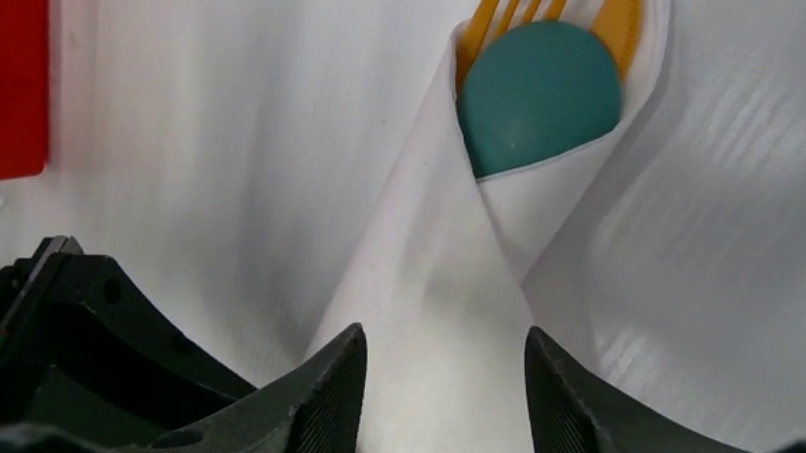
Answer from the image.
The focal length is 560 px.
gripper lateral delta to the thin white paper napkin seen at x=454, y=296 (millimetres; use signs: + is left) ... -3
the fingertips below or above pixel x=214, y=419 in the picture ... above
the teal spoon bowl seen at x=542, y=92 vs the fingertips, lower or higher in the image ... higher
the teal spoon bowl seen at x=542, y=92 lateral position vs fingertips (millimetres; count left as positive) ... -25
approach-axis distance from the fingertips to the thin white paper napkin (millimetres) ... 30
